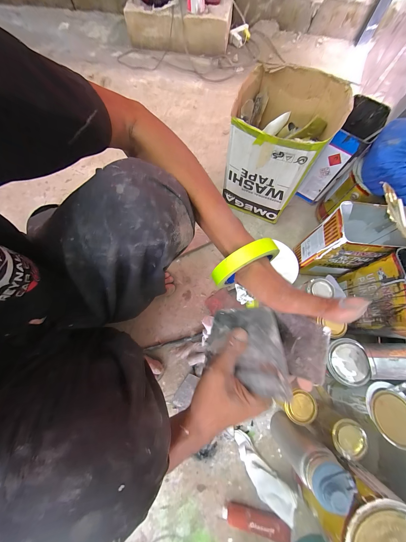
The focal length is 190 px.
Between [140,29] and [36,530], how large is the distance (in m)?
1.504

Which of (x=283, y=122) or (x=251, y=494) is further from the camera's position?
(x=283, y=122)

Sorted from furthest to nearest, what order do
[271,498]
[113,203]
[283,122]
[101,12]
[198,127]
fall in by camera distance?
[101,12] → [198,127] → [283,122] → [271,498] → [113,203]

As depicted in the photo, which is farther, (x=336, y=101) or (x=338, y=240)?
(x=336, y=101)

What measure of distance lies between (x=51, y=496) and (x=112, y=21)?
5.771 ft

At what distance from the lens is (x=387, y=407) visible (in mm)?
404

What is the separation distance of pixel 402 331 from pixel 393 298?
67 mm

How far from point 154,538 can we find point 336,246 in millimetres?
830

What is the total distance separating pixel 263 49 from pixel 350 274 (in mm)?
1170

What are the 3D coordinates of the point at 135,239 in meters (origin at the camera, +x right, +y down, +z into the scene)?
(-0.070, -0.032, 0.195)

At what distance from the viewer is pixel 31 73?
15.6 centimetres

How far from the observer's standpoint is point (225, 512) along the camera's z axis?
457 millimetres

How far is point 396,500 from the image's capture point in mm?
318

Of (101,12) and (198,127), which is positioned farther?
(101,12)

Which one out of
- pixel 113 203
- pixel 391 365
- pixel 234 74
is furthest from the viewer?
pixel 234 74

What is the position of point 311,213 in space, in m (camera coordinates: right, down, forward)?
(0.395, -0.209, 0.697)

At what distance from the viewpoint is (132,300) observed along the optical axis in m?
0.291

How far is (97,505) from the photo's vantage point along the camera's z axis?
0.128 metres

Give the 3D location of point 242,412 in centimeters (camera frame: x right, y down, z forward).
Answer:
(4.4, 16.1, 21.3)

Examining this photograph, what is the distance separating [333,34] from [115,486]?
5.413 ft

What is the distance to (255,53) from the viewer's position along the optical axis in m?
0.889

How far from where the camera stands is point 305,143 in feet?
1.315

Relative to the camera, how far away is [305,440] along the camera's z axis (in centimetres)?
45.3
